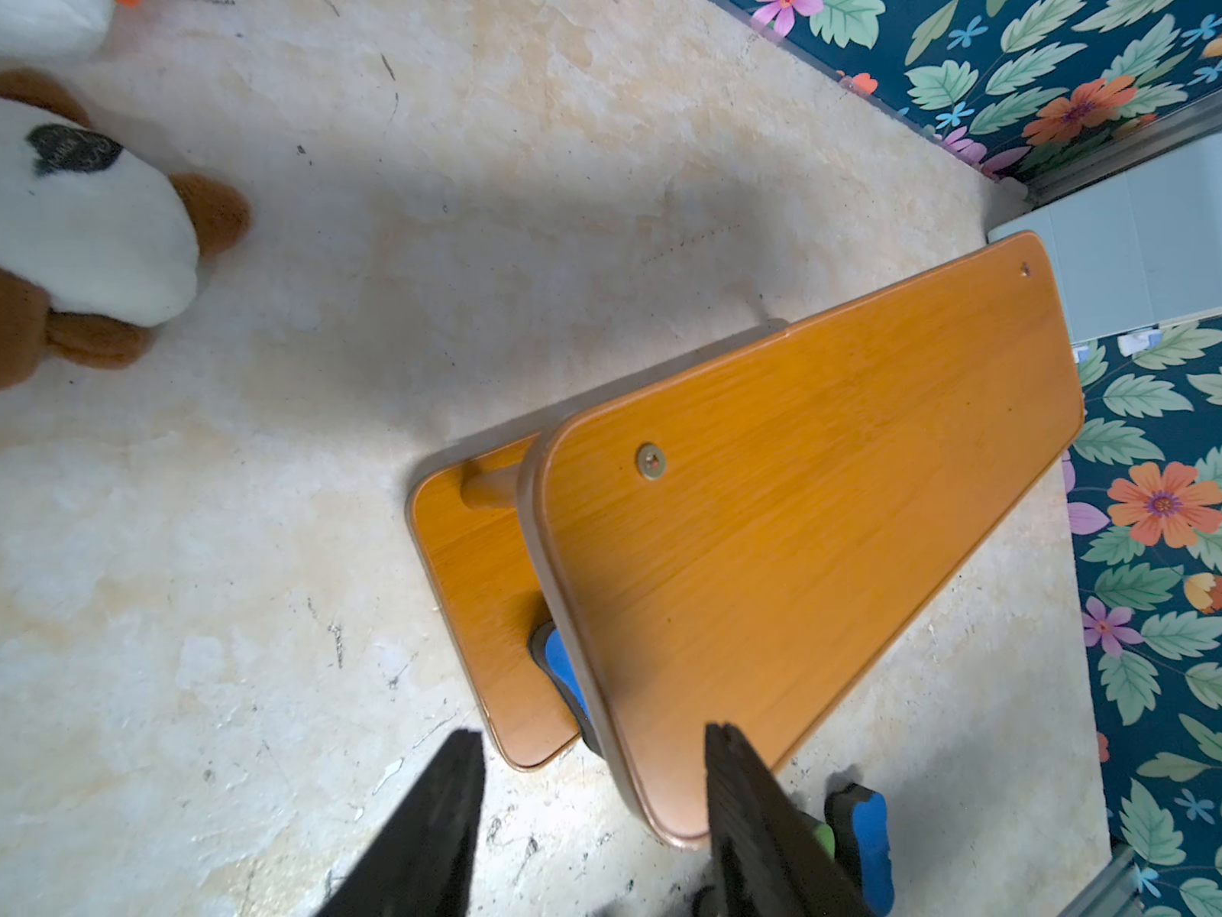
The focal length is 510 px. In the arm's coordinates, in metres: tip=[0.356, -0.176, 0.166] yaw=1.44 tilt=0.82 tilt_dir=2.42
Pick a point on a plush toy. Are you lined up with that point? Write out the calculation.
Plush toy: at (54, 243)
Spot straight below the gripper: (422, 644)
Error right in the picture: about -0.122 m
Error up in the picture: about 0.121 m
Picture right, in the arm's axes = (cos(yaw), sin(yaw)) = (cos(1.44), sin(1.44)) = (0.130, 0.991)
Picture up, in the arm's axes = (-sin(yaw), cos(yaw)) = (-0.991, 0.130)
Move = error right * picture right + error up * picture up = -0.122 * (0.130, 0.991) + 0.121 * (-0.991, 0.130) = (-0.136, -0.105) m
Target = tip + move = (0.356, -0.176) + (-0.136, -0.105) = (0.220, -0.281) m
Length of the move = sqrt((-0.136)^2 + (-0.105)^2) = 0.172 m
Lined up (within 0.02 m)? 0.172 >= 0.02, so no
